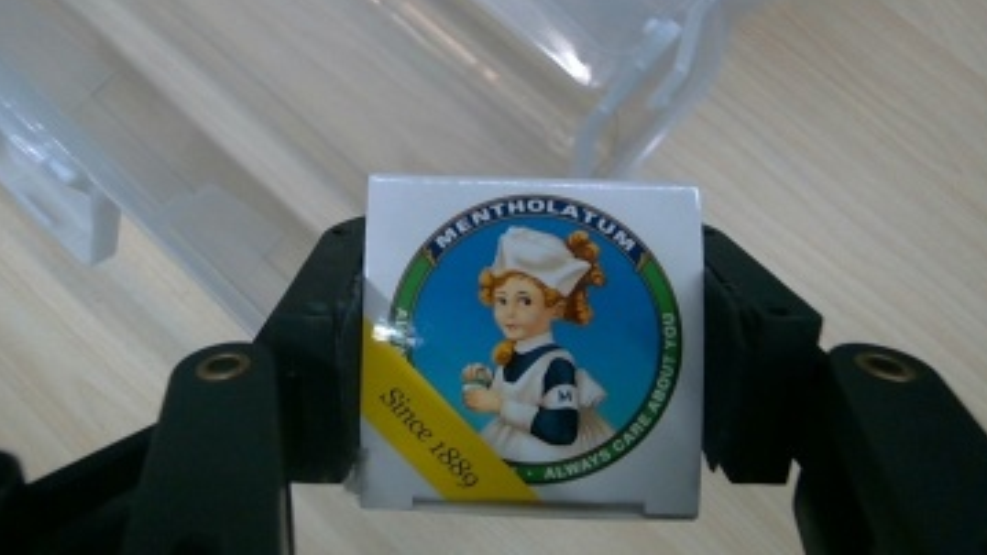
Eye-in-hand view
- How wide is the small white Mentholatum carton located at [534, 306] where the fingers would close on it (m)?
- 0.043 m.
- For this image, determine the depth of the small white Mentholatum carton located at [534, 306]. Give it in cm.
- 7.5 cm.
